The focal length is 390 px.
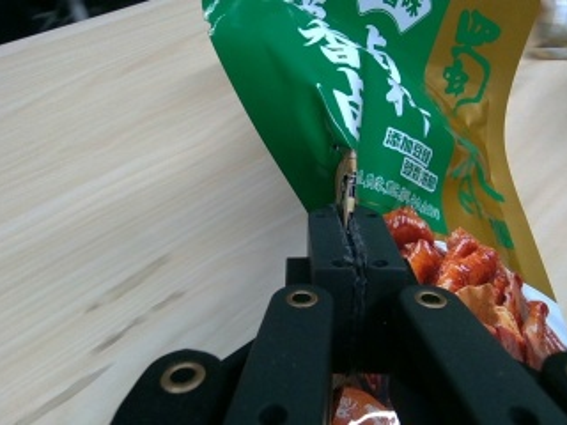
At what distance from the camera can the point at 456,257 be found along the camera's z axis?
0.126 meters

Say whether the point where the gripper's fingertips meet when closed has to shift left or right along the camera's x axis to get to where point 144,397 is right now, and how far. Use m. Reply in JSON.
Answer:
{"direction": "left", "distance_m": 0.036}

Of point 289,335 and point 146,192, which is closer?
point 289,335

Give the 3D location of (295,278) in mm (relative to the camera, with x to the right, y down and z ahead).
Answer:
(3, 15, 89)

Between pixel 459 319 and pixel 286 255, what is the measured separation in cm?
17.8

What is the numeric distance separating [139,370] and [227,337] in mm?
46

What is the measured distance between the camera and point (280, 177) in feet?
0.911

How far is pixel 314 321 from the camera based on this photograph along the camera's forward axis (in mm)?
64

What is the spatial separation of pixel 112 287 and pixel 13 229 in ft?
0.271

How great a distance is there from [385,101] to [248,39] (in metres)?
0.050

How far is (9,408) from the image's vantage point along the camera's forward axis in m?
0.188

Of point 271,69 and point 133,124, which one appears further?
point 133,124

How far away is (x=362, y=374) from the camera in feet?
0.296

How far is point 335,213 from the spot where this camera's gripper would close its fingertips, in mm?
11

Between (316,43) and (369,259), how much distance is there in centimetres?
6.9

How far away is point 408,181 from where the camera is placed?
0.461 ft

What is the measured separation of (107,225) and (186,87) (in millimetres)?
152

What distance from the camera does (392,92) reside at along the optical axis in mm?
128

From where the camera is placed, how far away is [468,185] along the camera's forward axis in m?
0.161

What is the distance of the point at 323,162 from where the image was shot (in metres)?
0.119

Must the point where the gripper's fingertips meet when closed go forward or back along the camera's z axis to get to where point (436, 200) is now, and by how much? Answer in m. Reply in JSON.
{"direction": "forward", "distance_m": 0.042}

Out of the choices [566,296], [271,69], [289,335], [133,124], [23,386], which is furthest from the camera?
[133,124]

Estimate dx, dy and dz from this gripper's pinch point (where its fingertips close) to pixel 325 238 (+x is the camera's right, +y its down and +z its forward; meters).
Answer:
(-0.007, -0.002, -0.023)

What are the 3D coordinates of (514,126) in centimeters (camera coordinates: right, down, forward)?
(19.8, -7.3, 31.5)

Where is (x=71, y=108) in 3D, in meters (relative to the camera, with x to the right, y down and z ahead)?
(-0.173, -0.085, 0.325)

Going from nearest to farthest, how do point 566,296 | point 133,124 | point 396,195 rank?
point 396,195, point 566,296, point 133,124
